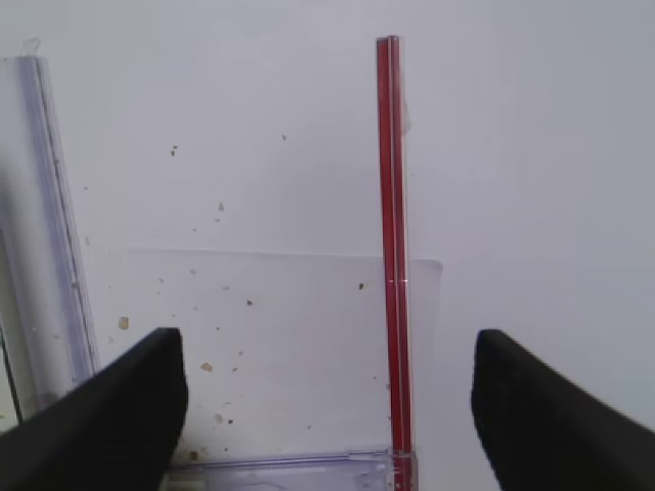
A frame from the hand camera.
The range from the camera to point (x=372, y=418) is 10.6 inches.
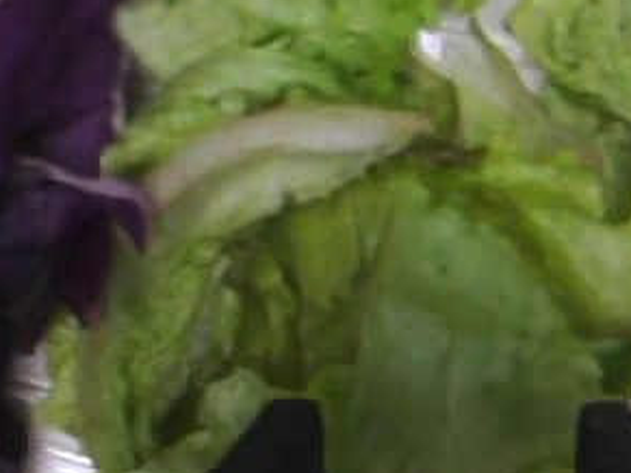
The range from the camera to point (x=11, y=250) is 6.0 inches.
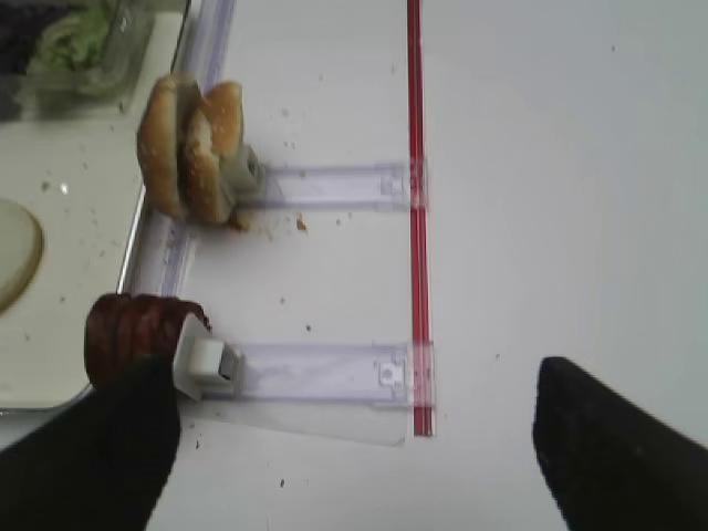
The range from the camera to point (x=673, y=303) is 12.8 inches.
